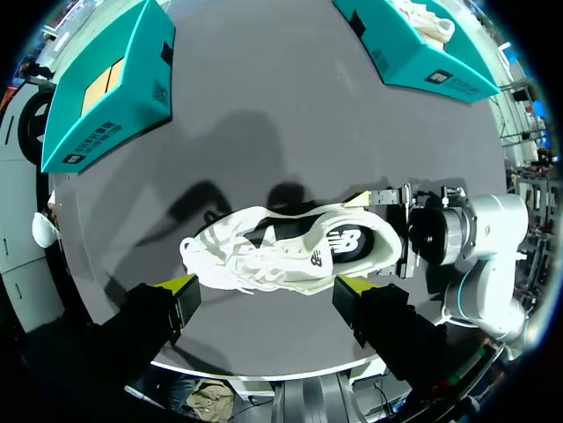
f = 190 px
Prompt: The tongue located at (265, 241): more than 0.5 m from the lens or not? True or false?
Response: false

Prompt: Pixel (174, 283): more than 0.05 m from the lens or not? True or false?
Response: true

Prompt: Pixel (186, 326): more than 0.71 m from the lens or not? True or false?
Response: false

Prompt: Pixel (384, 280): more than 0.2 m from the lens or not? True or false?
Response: true

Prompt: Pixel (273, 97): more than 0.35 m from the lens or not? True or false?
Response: false

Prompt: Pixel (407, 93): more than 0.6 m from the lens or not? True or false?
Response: false

